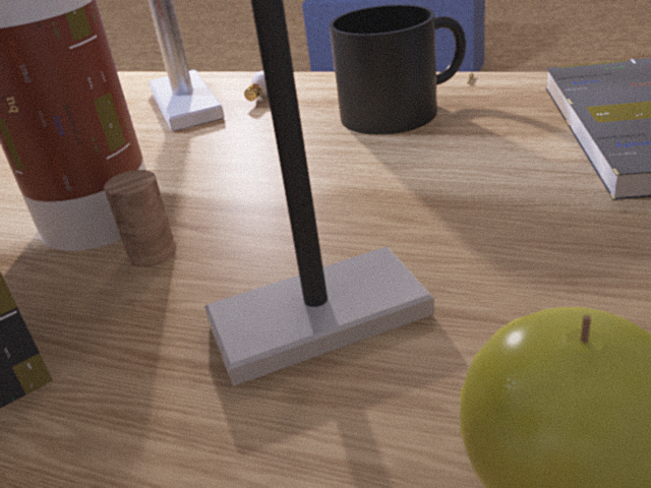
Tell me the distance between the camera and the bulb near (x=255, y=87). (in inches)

~25.7 inches

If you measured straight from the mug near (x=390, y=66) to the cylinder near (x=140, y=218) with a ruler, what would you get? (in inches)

~9.4 inches

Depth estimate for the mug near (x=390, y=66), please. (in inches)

~21.0 inches

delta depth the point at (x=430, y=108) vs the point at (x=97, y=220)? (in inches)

~4.5 inches

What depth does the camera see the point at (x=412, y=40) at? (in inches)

~20.8 inches

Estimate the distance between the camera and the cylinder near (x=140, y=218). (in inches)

~16.5 inches

